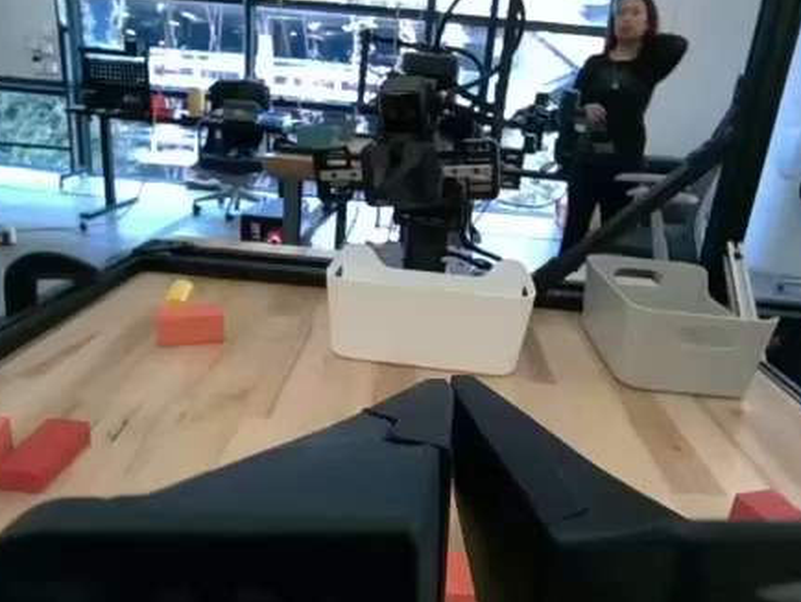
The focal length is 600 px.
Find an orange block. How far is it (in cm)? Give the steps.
Pixel: (191, 324)
Endpoints: (155, 324), (222, 324)
Size in pixels = 222 − 155 = 67 px
Actual size ≈ 6.1 cm
Depth = focal length × actual size / size in pixels = 600 × 6.1 / 67 = 54.6 cm
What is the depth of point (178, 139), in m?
4.420
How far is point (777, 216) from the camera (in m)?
3.843
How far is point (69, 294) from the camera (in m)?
0.631
